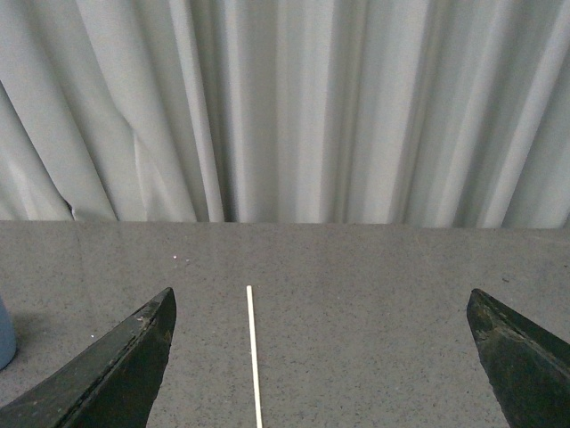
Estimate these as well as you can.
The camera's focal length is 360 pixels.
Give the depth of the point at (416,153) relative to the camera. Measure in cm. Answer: ~66.1 cm
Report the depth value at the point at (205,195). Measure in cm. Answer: ~67.2 cm
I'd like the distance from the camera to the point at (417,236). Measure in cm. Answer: ~64.3 cm
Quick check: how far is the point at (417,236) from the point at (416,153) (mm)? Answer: ~155 mm
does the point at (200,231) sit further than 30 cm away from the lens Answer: yes
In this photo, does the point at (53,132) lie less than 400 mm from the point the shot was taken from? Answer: no
